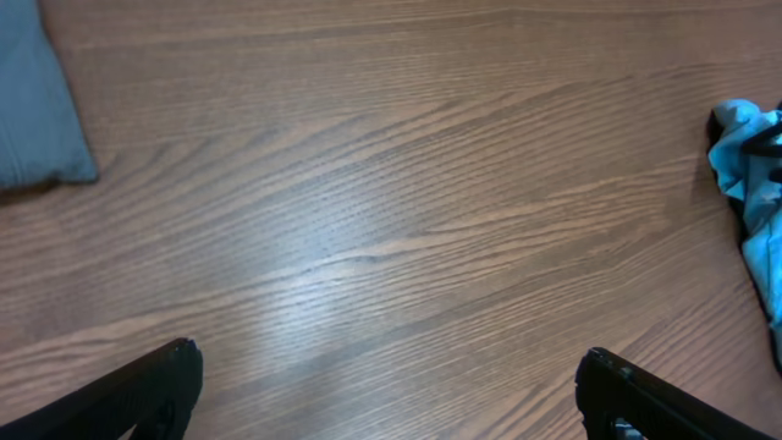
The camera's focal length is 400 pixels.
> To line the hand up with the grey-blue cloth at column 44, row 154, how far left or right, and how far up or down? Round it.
The offset is 22 centimetres left and 0 centimetres up.
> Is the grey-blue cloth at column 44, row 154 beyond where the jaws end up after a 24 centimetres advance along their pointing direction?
no
